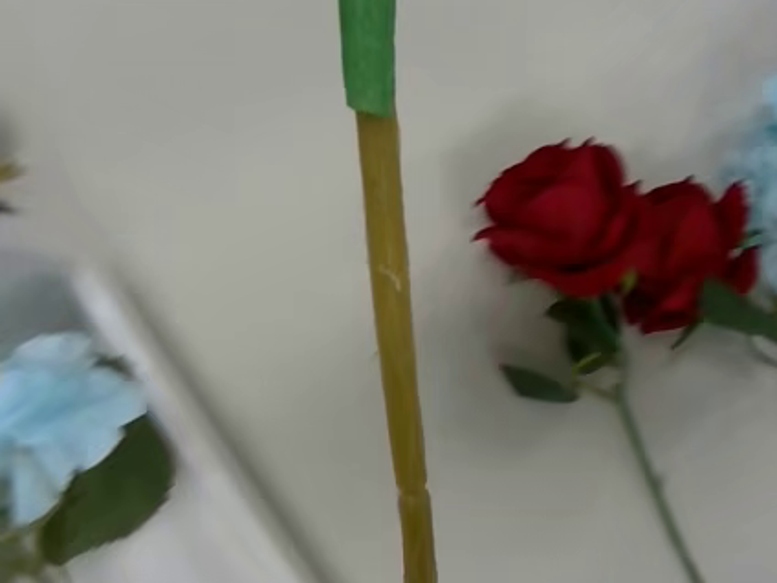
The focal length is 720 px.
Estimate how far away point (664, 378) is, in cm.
43.4
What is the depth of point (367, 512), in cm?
39.0
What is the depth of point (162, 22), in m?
0.387
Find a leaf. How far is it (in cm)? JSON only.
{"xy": [138, 475], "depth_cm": 34.7}
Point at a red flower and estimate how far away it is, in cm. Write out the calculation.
Location: (688, 239)
Opposite edges: (689, 180), (689, 323)
Apparent size = 323 − 180 = 143 px
Actual size ≈ 7.9 cm
Depth = focal length × actual size / apparent size = 720 × 7.9 / 143 = 39.8 cm
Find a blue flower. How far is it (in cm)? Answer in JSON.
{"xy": [55, 409], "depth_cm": 27.6}
